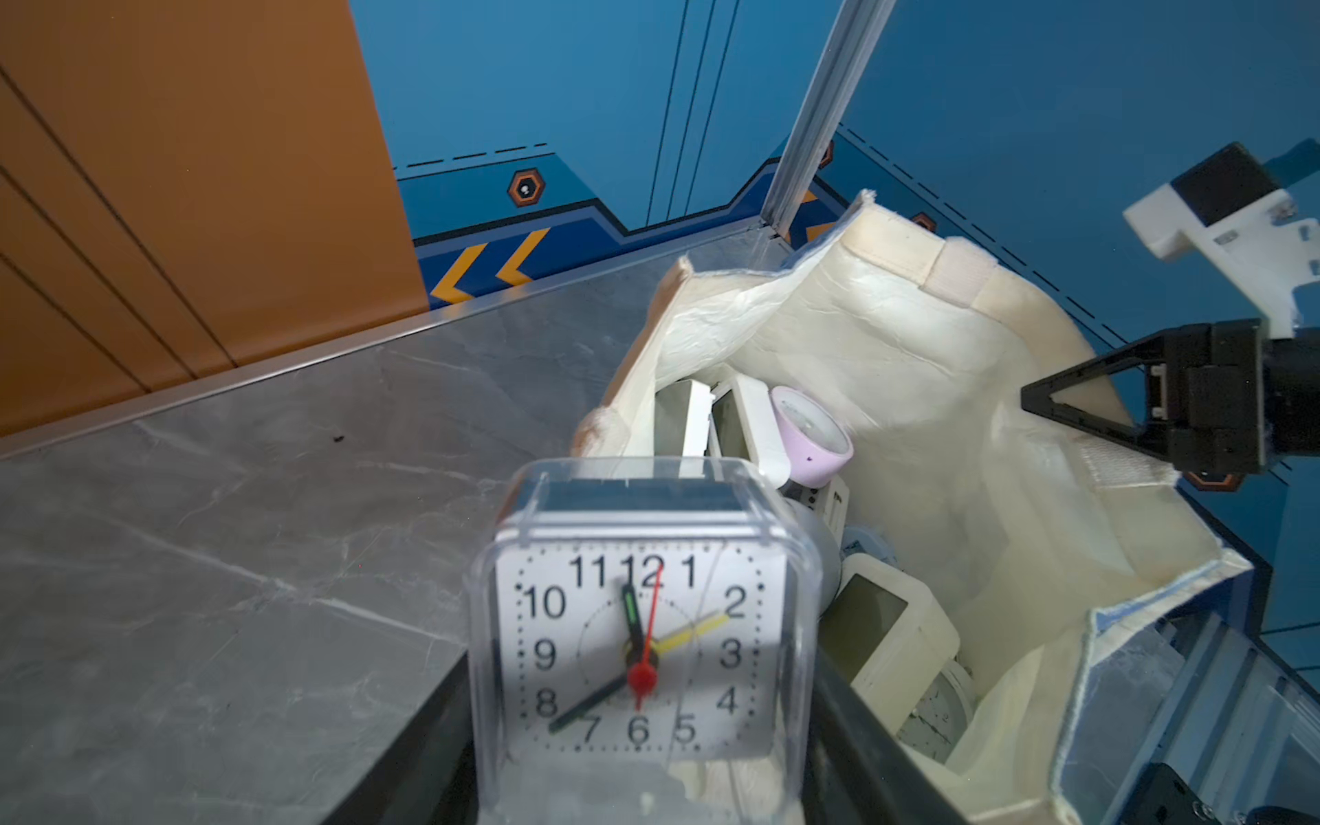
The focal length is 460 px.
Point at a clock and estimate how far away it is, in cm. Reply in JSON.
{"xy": [643, 579], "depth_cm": 6.9}
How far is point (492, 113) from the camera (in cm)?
45.8
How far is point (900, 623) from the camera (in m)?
0.286
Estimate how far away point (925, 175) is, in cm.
61.7
